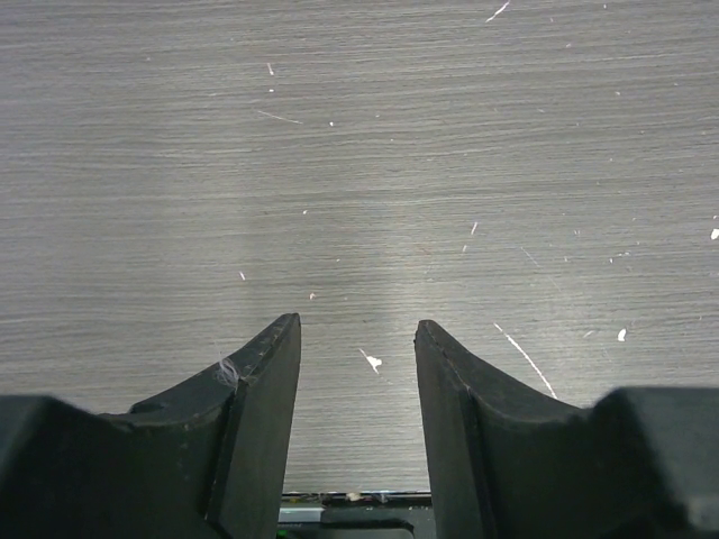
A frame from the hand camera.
**Question:** Give me the depth of the spot at (643, 383).
A: 330 millimetres
B: 538 millimetres
**Answer:** A

**Question:** Checking: how far is the spot at (621, 311) from the spot at (643, 383)?
A: 89 millimetres
B: 223 millimetres
C: 141 millimetres
D: 56 millimetres
**Answer:** D

**Question:** I'd like the distance from the camera to the spot at (190, 160).
A: 551 millimetres
B: 869 millimetres
C: 1370 millimetres
D: 349 millimetres
**Answer:** D

**Question:** For the log: distance between the spot at (507, 299) and the spot at (190, 160)?
A: 528 millimetres
B: 139 millimetres
C: 271 millimetres
**Answer:** C

**Question:** Is the camera more than 400 millimetres away from the spot at (383, 410)?
A: No
B: Yes
**Answer:** A

